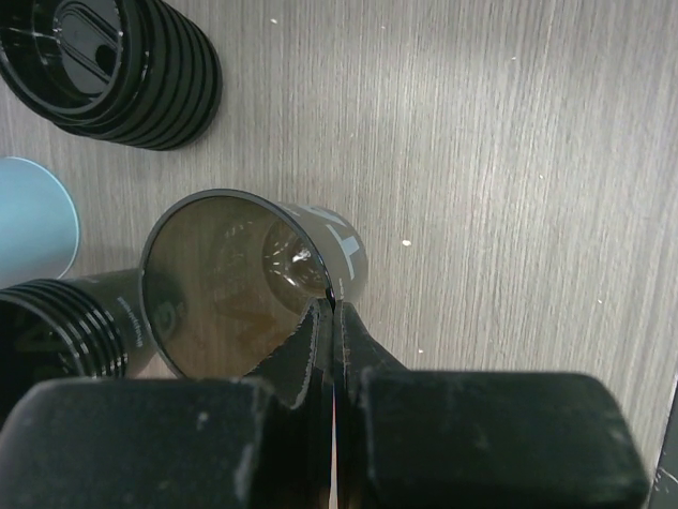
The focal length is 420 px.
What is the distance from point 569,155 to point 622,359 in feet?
0.47

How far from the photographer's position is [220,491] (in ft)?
0.10

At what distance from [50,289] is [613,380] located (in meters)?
0.36

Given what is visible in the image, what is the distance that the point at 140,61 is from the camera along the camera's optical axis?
0.21 metres

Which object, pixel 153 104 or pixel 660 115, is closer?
pixel 153 104

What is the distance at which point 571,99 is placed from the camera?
25.9 centimetres

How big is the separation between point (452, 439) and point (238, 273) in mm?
190

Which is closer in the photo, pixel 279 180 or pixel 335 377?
pixel 335 377

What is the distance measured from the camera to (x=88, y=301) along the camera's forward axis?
231 millimetres

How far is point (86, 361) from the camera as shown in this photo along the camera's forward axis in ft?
0.69

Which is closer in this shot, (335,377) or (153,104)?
(335,377)

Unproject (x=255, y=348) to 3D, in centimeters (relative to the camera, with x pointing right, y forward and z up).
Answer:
(-4.0, 20.1, -4.5)

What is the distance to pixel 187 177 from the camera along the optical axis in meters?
0.31

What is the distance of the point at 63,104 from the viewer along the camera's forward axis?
0.741 ft

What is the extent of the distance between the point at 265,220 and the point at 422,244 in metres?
0.12

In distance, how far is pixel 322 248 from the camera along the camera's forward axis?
16.6cm

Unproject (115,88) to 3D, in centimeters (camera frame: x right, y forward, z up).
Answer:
(-11.2, 21.0, 8.3)
